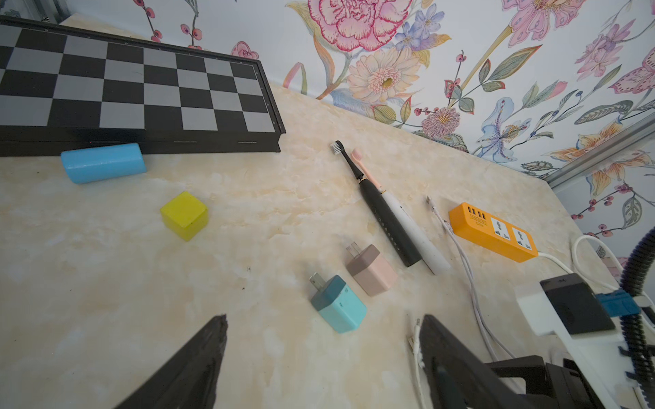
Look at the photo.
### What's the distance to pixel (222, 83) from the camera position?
About 31.9cm.

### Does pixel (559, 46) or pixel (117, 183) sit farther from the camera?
Pixel (559, 46).

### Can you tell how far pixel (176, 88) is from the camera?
About 28.5cm.

